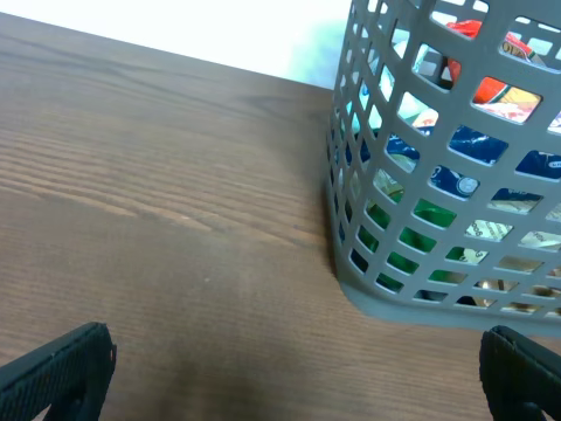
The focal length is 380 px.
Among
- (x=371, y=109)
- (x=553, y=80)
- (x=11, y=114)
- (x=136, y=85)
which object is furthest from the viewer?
(x=136, y=85)

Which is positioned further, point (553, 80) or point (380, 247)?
point (380, 247)

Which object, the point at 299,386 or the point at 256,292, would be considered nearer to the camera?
the point at 299,386

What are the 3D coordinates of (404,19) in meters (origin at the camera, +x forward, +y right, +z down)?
(0.172, 0.057, -0.088)

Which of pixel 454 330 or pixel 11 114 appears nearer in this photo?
pixel 454 330

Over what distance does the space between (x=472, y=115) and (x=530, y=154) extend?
0.038 m

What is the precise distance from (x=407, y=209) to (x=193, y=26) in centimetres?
48.0

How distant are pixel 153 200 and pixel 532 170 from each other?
278 millimetres

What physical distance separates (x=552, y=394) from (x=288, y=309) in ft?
0.719

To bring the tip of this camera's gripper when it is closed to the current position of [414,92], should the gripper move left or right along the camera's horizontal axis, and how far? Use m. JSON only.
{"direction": "right", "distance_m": 0.057}

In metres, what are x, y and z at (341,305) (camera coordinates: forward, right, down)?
(0.291, 0.048, 0.074)

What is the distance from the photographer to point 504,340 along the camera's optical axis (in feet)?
0.272

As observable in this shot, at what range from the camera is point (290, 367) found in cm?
24.6

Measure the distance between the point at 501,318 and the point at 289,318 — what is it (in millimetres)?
165

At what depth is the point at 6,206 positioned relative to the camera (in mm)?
294

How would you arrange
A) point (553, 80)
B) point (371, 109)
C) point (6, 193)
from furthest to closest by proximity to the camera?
point (6, 193)
point (371, 109)
point (553, 80)

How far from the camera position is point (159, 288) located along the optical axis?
27.0 centimetres

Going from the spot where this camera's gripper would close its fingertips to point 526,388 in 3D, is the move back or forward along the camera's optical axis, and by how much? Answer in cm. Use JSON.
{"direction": "back", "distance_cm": 2.0}

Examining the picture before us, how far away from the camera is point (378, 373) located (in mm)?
255

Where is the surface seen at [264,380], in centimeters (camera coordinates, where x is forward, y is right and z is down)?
(23.6, -1.0, 10.6)

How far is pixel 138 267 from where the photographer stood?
278 millimetres

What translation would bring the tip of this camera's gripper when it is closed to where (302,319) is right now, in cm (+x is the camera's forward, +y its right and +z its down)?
(17.9, 1.3, 4.5)

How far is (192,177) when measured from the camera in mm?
366

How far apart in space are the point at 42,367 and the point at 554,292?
30.8cm

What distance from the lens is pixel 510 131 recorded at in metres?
0.154

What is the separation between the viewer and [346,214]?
0.271m

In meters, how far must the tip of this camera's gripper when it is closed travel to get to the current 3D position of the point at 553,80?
0.135
